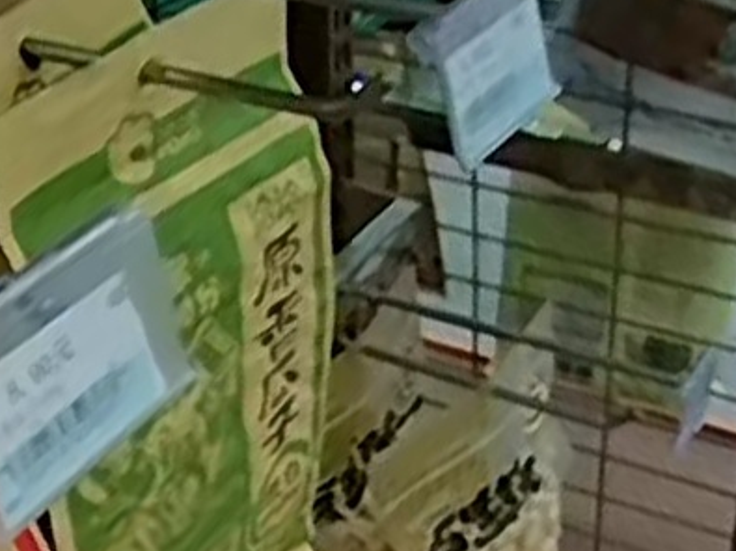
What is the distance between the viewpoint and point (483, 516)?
766mm

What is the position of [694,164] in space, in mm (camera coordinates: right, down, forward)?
(197, -67, 849)

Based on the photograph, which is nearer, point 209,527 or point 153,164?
point 153,164

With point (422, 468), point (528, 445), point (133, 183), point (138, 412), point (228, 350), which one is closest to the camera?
point (138, 412)

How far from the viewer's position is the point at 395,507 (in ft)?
2.37

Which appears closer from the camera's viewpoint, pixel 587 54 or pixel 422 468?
pixel 422 468

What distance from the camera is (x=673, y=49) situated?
80.3 cm

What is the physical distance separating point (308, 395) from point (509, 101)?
205 mm

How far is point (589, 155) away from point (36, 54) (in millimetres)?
552

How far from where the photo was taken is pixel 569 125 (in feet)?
2.97

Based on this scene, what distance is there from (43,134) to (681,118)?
0.53 metres

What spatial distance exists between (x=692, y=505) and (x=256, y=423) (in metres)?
0.53

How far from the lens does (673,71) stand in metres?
0.81

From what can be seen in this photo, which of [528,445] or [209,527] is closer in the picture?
[209,527]

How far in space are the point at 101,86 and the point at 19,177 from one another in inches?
1.56

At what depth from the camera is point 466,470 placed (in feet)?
2.44

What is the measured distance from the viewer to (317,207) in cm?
47.0

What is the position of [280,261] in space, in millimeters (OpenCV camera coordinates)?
(-29, -5, 462)

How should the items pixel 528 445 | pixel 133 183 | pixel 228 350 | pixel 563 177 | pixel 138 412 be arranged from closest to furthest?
pixel 138 412
pixel 133 183
pixel 228 350
pixel 528 445
pixel 563 177

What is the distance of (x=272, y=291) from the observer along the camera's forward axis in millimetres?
463

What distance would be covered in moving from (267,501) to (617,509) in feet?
1.65

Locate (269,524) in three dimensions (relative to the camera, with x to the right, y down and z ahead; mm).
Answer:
(-36, 91, 518)

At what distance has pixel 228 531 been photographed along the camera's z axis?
48.1 cm
